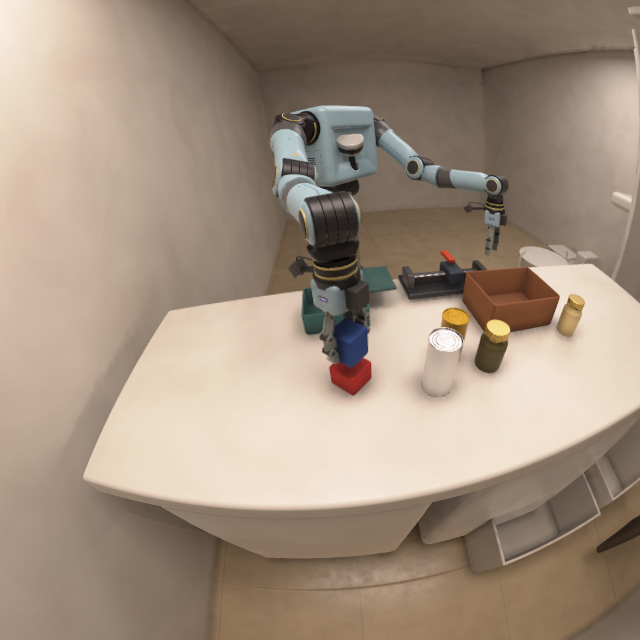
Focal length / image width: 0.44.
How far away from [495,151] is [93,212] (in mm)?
5268

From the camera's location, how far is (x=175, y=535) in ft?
2.440

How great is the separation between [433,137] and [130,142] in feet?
15.317

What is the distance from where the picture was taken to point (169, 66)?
0.910 metres

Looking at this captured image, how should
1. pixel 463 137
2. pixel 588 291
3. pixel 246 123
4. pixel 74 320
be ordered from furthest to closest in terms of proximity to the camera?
pixel 463 137, pixel 246 123, pixel 588 291, pixel 74 320

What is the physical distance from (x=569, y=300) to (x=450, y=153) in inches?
186.94

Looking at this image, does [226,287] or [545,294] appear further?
[226,287]

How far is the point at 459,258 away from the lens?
2884 mm

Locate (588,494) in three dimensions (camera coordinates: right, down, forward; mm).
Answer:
(1056, 686, 601)

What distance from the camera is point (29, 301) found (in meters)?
0.403

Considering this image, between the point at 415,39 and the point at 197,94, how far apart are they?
9.243 ft

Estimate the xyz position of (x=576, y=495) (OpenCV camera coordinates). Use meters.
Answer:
(1.065, 0.729, 0.669)

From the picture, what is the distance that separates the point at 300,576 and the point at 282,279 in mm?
2627

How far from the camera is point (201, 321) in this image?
811mm

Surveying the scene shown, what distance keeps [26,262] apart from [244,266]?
1.798m

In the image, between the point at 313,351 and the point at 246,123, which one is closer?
the point at 313,351

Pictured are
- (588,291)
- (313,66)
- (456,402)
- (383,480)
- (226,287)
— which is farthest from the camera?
(313,66)

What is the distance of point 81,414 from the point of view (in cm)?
52.4

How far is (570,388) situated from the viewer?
42.2cm

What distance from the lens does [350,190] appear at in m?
1.054

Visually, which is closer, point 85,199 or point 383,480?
point 383,480

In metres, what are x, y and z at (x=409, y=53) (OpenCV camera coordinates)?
(1.270, -3.782, 2.630)

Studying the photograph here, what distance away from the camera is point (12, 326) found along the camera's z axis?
350 millimetres
